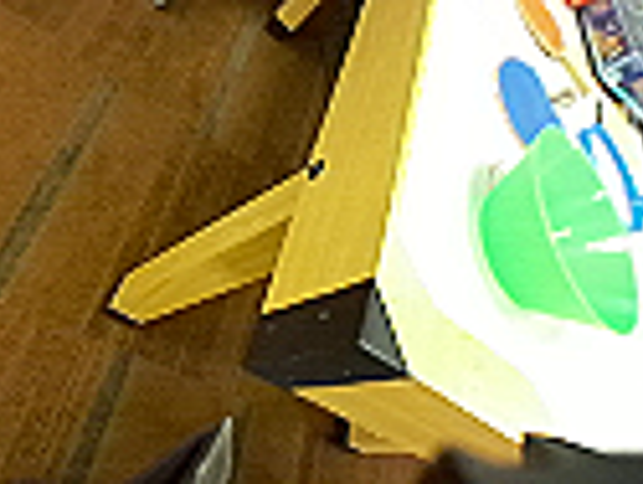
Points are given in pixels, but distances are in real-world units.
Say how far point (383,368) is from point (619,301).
29.8 cm.
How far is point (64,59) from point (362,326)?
108.9 cm.
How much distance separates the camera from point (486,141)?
54.2 cm.
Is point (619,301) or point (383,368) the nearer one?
Point (383,368).
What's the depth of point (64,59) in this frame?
105.7 cm.
